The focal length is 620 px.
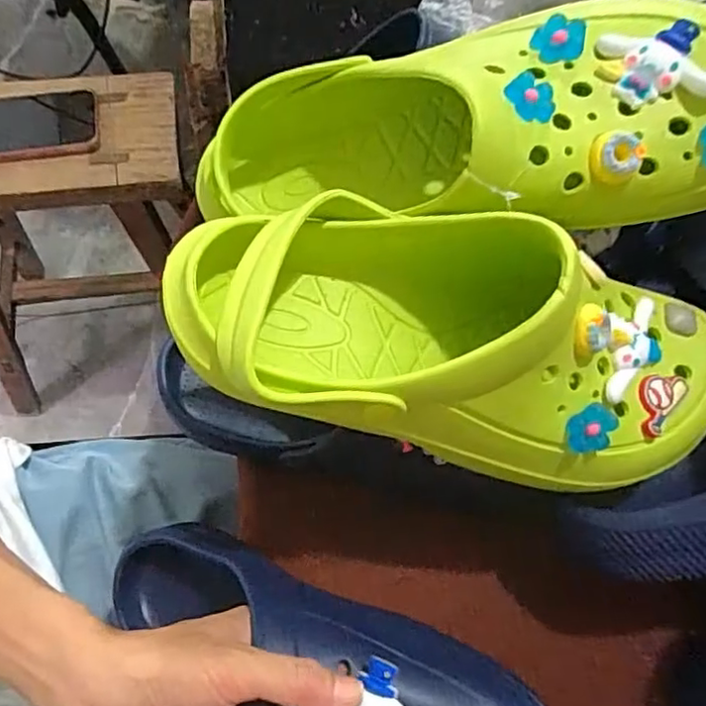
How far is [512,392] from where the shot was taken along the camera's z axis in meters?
0.279

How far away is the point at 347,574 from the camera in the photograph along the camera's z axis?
390 millimetres

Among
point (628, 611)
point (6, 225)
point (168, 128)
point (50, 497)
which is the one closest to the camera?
point (628, 611)

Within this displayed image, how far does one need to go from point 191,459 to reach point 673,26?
0.435 meters

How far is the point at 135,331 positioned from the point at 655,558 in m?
1.006

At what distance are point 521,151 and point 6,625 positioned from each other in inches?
12.54

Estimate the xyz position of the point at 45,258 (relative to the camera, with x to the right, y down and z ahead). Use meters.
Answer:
(-0.654, -0.196, 1.268)

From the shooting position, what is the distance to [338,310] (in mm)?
322

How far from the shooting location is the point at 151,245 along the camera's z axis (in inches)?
29.50

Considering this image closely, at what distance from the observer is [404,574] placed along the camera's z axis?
398 millimetres

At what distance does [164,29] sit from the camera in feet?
5.177

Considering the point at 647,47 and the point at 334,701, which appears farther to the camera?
the point at 647,47

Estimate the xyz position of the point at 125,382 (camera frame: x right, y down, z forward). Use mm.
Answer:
(-435, 59, 1133)

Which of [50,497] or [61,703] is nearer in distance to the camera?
[61,703]

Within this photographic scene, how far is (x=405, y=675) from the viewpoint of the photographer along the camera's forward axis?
0.945ft

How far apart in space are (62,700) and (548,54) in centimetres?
37.2

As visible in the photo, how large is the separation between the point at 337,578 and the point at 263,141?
0.904ft

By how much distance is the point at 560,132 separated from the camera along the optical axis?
30.3cm

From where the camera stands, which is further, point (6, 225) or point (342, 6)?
point (6, 225)

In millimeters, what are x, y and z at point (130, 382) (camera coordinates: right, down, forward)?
(-425, 59, 1135)

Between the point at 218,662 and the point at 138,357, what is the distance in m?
0.983

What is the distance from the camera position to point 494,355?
0.262 m

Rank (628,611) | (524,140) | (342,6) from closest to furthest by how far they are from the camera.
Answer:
(524,140)
(628,611)
(342,6)
